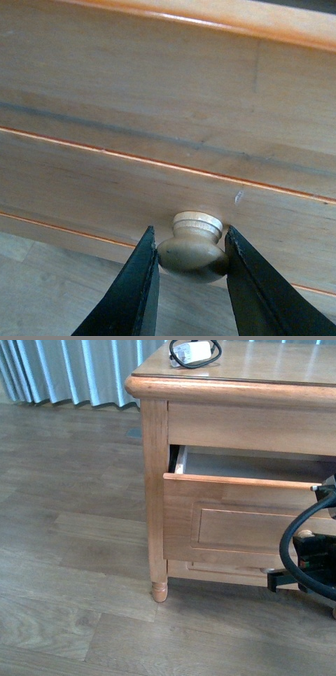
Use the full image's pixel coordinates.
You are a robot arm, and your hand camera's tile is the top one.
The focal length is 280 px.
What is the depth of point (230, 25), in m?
0.052
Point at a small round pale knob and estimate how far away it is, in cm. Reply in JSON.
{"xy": [193, 247], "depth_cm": 8.4}
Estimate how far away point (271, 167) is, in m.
0.073
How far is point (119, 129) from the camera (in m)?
0.074
